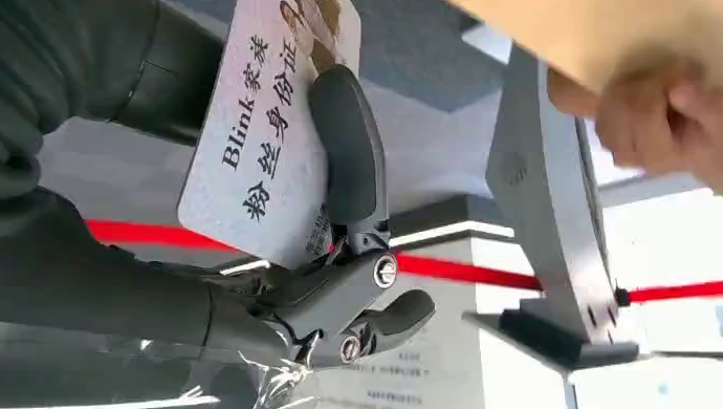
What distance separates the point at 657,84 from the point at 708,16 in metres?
0.058

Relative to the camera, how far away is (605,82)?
1.217ft

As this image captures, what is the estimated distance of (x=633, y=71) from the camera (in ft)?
1.176

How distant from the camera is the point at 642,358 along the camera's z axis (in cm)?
115.7

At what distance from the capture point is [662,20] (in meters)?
0.299

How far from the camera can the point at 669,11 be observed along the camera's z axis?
290mm

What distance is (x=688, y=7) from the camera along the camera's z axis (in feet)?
0.944

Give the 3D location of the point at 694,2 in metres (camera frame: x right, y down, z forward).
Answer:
(0.211, -0.128, 0.284)

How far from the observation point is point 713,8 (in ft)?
0.951

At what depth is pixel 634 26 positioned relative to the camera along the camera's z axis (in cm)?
30.4

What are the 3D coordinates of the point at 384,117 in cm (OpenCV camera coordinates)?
(10.0, -39.0, 203.2)

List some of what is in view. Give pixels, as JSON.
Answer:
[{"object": "white card", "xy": [268, 112]}]
